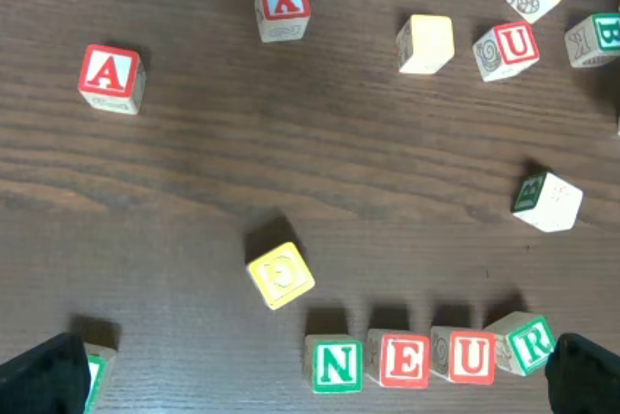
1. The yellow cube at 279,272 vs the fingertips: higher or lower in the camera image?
Higher
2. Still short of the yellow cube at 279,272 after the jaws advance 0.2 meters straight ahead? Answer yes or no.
No
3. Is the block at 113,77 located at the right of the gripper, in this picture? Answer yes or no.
No
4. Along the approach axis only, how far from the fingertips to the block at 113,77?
20.8 centimeters
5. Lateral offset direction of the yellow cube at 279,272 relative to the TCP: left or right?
Left
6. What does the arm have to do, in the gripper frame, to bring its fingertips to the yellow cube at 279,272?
2.0 centimeters left; 9.2 centimeters down; 15.9 centimeters forward
